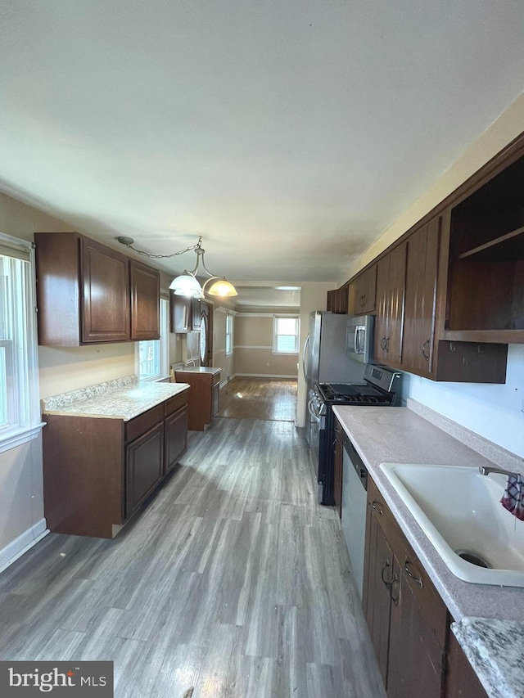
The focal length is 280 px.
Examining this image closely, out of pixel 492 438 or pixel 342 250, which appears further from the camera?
pixel 342 250

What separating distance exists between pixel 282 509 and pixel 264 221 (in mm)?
2485

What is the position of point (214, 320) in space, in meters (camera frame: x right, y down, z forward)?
(-1.14, -0.70, 6.86)

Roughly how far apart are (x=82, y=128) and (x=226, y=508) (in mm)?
2766

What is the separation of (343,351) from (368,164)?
2.19m

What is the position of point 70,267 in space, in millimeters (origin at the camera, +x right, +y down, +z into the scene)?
(-1373, -582, 2029)

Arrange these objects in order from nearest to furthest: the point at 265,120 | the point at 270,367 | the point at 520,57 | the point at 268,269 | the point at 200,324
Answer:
the point at 520,57, the point at 265,120, the point at 268,269, the point at 200,324, the point at 270,367

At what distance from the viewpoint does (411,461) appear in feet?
4.63

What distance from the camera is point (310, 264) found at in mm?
3625

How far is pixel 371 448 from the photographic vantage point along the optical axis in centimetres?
158

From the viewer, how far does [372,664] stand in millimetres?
1344

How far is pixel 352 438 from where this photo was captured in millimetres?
1739

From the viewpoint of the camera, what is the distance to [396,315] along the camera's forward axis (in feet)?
6.30

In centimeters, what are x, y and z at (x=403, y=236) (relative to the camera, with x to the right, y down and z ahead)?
(89, -71, 179)

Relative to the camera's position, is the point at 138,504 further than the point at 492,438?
Yes

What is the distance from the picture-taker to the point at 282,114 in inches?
44.8

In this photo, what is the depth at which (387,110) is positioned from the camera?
110 centimetres

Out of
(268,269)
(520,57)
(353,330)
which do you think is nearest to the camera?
(520,57)

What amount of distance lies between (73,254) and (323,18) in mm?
1974

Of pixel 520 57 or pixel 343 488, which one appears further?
pixel 343 488

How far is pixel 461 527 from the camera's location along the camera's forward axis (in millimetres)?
1226

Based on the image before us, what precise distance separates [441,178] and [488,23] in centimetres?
87

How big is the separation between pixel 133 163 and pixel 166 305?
2.69 metres
